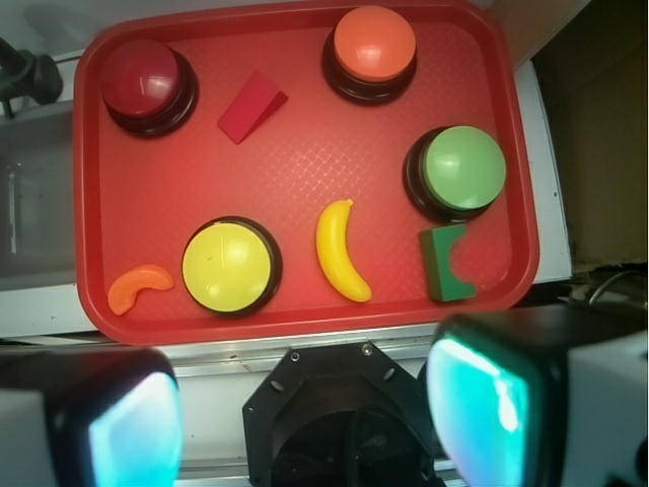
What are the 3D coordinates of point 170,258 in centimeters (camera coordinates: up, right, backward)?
(-0.9, -12.5, -30.2)

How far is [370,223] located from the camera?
12.07 inches

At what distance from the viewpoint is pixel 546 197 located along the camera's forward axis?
323 millimetres

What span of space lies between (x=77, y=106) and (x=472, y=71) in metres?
0.387

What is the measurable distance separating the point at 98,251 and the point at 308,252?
0.193 meters

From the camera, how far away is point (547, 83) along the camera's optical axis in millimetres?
336

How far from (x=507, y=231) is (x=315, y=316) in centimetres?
19.9

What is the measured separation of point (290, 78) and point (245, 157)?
0.089 meters

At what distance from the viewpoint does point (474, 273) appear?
1.008ft

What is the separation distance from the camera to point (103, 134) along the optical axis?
310 millimetres

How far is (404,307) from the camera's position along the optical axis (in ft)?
0.969

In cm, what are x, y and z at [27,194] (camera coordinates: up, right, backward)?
(5.5, -28.6, -31.9)

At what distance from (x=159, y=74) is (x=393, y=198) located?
238mm

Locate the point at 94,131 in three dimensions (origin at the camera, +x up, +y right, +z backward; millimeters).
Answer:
(112, -204, -307)

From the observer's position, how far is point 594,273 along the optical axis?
1.029ft

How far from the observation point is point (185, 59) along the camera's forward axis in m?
0.303

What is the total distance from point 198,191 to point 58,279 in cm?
16.4

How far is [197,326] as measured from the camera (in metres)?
0.290
